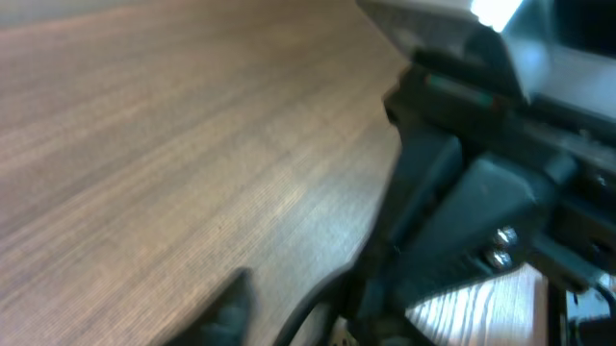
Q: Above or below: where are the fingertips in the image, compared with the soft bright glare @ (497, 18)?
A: below
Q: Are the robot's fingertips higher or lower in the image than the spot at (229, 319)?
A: higher
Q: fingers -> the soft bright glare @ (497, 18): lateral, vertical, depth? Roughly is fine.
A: 0.04 metres to the right; 0.07 metres up; 0.00 metres forward
